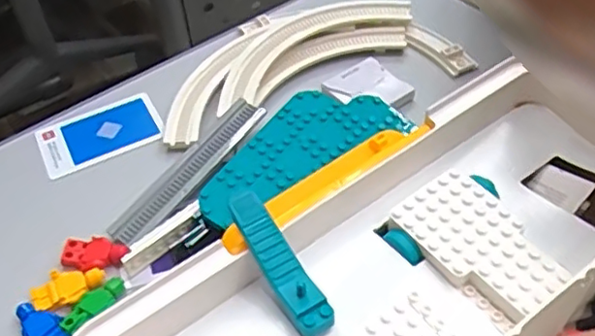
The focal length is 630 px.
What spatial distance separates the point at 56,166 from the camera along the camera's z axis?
430 millimetres

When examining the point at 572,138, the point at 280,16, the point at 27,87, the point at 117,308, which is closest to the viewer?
the point at 117,308

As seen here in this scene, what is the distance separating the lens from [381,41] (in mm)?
504

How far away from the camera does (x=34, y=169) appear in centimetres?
46.9

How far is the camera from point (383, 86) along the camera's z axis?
456 millimetres

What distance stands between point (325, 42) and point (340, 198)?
226 mm

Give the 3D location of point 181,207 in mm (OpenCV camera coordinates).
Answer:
(-71, 24, 386)

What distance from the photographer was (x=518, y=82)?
0.360 m

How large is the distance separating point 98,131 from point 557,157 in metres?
0.308

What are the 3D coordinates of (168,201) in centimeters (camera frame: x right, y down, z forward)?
(-8.0, 2.1, 39.2)

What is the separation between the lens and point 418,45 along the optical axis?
1.648ft

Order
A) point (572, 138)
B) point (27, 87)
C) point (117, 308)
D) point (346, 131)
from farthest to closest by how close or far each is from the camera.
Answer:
point (27, 87)
point (346, 131)
point (572, 138)
point (117, 308)

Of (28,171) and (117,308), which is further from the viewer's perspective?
(28,171)

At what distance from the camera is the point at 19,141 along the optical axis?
1.463ft

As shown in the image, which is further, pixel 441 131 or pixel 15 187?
pixel 15 187

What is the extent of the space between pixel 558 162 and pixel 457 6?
0.784 ft

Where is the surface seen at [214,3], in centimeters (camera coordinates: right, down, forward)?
(-16.5, -32.7, 126.0)

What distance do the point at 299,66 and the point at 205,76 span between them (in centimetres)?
7.2

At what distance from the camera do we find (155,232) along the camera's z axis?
0.368 meters

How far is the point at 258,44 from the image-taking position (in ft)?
1.639

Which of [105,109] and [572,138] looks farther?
[105,109]

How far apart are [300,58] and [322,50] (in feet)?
0.064

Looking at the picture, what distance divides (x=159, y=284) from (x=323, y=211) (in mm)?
83
